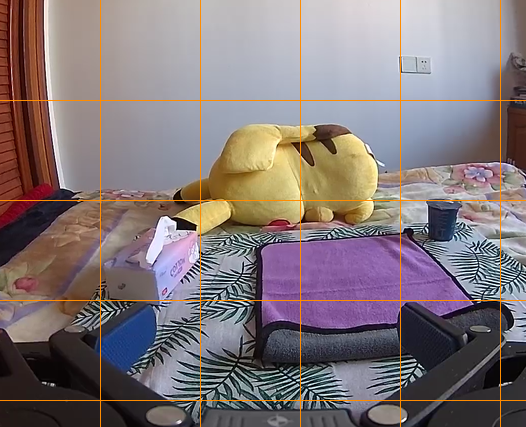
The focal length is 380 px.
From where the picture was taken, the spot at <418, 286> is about 1.6 feet away.
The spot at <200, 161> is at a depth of 6.2 feet.
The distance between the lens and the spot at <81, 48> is 5.5 feet.
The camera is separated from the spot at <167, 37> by 5.5 feet.
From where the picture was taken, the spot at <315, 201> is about 2.7 feet away.
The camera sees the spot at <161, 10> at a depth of 5.4 feet.
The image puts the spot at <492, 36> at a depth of 5.3 feet.
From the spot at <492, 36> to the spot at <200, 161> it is 5.7 feet.
